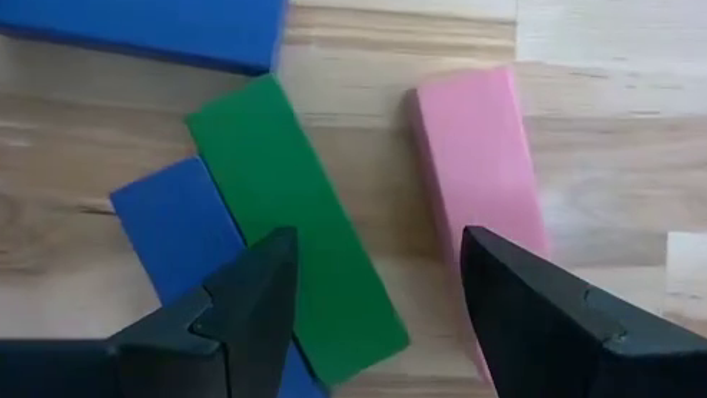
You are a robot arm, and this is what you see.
Q1. If the picture were rotated 90 degrees to the left, would the green block at (324, 251) sit above or below the pink block at (480, 179)?
A1. below

Q2. A box must be placed so both the pink block at (480, 179) and the green block at (324, 251) are to its right in the image. Which one should it sit just beside, the pink block at (480, 179) or the green block at (324, 251)?
A2. the green block

Q3. If the image is covered over from the bottom upward, is the green block at (324, 251) hidden before the pink block at (480, 179)?
A3. yes

Q4. Suppose the gripper picks items starting from the bottom of the frame and working up. Which of the green block at (324, 251) or the pink block at (480, 179) does it pick second?
A4. the pink block

